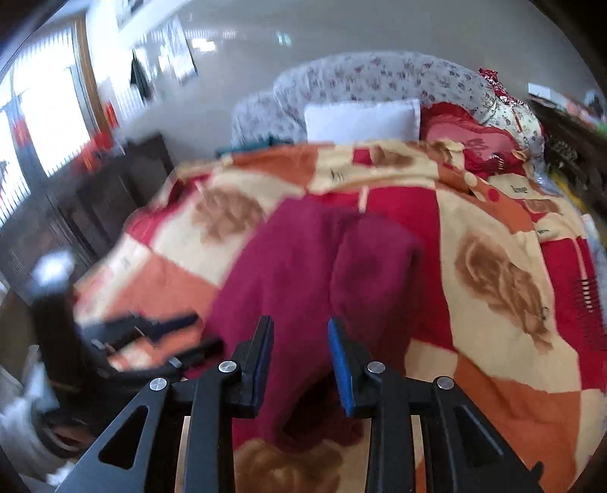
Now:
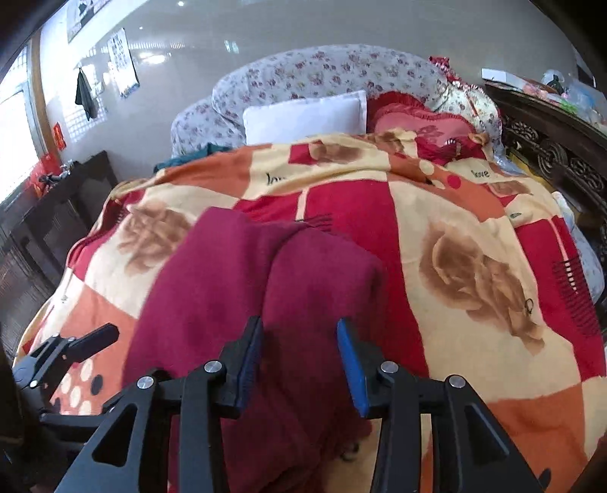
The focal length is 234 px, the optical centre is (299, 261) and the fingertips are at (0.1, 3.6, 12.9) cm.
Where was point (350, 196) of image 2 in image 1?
[403, 199]
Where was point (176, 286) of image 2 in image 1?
[257, 259]
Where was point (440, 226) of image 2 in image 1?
[476, 233]
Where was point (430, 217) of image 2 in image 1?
[469, 224]
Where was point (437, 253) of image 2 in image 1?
[470, 255]
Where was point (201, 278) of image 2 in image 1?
[281, 253]
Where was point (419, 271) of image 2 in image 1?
[453, 267]
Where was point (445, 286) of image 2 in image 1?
[473, 282]
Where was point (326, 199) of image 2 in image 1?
[383, 200]
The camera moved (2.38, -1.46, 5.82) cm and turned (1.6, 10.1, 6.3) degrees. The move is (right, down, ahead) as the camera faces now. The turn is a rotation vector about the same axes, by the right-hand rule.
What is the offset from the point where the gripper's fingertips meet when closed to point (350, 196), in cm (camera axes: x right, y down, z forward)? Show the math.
In image 1: (403, 199)
Lens distortion: small
Corrected for the turn = (403, 199) rotated by (-1.6, -10.1, -6.3) degrees = (350, 201)
Parallax in y = 201 - 196 = 5 px, too small to triangulate
Depth by eye ≈ 29.8 cm
Right of the camera ≈ 6.8 cm
Down from the camera ≈ -8.7 cm
Offset = (right, down, depth) - fingertips = (6.8, -8.7, 29.8) - (0.1, 3.6, 12.9) = (6.7, -12.3, 16.9) cm
Would closing now pinch that exact spot? no
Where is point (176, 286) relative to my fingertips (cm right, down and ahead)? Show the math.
In image 1: (257, 259)
Lens distortion: too large to triangulate
Depth by eye ≈ 15.7 cm
Right of the camera ≈ -9.1 cm
Down from the camera ≈ 1.9 cm
Offset = (right, down, depth) - fingertips = (-9.1, 1.9, 15.7) - (0.1, 3.6, 12.9) = (-9.2, -1.7, 2.8) cm
Would closing now pinch that exact spot? no
